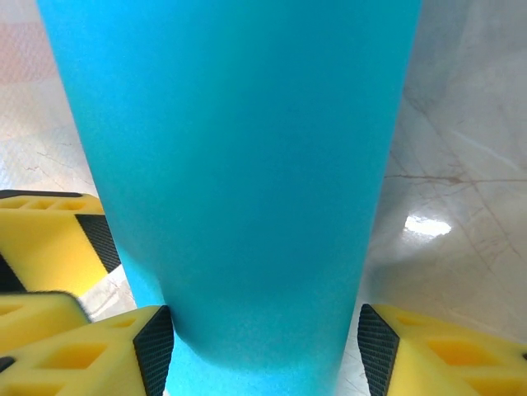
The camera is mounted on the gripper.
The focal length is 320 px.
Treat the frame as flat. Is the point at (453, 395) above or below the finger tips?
below
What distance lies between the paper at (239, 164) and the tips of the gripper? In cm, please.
5.4cm
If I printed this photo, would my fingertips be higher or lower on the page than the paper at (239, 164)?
lower
